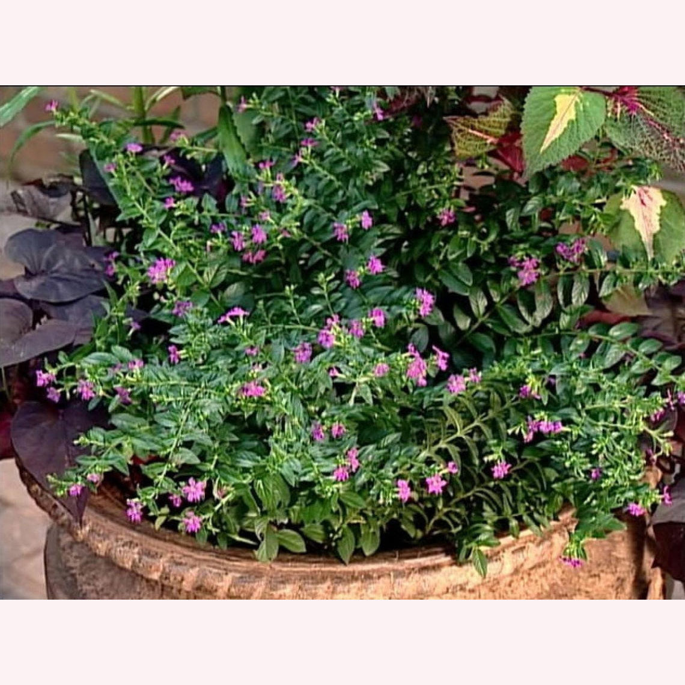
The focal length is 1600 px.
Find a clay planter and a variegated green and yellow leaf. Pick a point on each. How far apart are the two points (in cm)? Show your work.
Clay planter: pixel (322, 578), depth ≈ 113.7 cm
Variegated green and yellow leaf: pixel (559, 123), depth ≈ 110.7 cm
Difference in the image plane ≈ 36.0 cm
Depth difference = 113.7 − 110.7 = 3.0 cm
Straight-line distance = √(difference in the image plane² + depth difference²) = √(36.0² + 3.0²) = 36.1 cm
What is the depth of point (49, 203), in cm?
137.5
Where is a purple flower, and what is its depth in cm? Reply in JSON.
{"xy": [416, 367], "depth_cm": 111.8}
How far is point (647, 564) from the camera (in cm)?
134.1
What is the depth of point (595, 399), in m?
1.14
